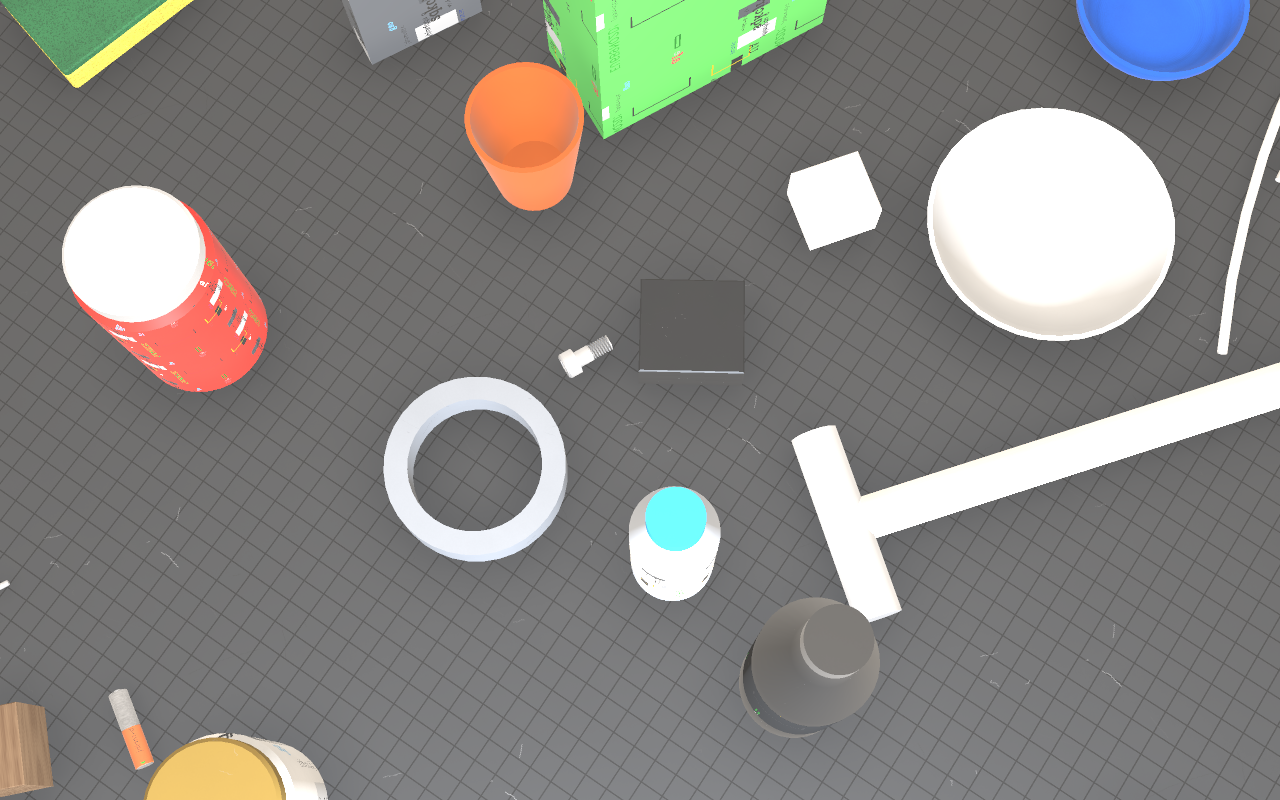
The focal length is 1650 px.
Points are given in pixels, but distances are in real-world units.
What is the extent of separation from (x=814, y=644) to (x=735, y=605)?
0.236m

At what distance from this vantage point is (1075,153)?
97.9 centimetres

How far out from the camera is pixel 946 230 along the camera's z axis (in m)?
0.965

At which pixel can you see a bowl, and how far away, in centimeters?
[1051,224], 98.1 centimeters

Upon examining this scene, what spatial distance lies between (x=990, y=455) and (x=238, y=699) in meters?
0.444

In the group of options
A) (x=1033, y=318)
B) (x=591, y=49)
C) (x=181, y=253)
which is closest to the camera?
(x=181, y=253)

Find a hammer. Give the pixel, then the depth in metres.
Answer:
(998, 474), 0.922 metres

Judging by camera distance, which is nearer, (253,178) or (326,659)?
(326,659)

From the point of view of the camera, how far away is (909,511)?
91.9cm

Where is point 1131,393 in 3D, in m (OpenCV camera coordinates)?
(0.286, -0.004, 0.960)

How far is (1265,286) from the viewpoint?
0.975 metres

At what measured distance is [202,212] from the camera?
3.249 feet

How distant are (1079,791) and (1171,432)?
8.15 inches

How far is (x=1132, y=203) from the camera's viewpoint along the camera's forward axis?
969 millimetres

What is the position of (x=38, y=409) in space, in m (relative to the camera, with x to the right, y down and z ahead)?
(-0.351, 0.006, 0.961)

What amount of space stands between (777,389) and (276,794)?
1.189ft

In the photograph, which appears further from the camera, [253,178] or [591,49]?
[253,178]

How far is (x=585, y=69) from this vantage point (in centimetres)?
94.2

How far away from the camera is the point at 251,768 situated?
80.1 centimetres
